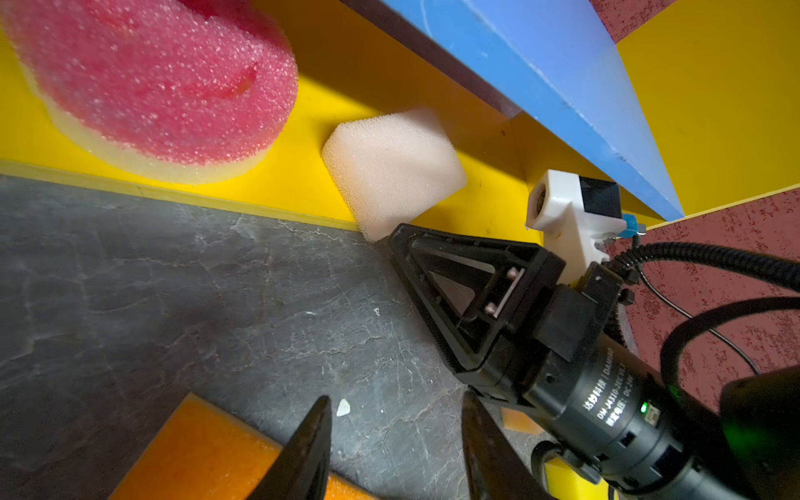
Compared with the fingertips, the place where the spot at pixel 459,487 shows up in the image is lower.
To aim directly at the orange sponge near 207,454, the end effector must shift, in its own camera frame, down.
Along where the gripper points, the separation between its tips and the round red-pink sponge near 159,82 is 6 cm.
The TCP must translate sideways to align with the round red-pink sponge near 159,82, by 9 cm to the left.
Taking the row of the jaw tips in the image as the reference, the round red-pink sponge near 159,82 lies above it.
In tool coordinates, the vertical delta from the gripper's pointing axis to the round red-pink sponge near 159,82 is 9 cm up.
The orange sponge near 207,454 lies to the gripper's left.
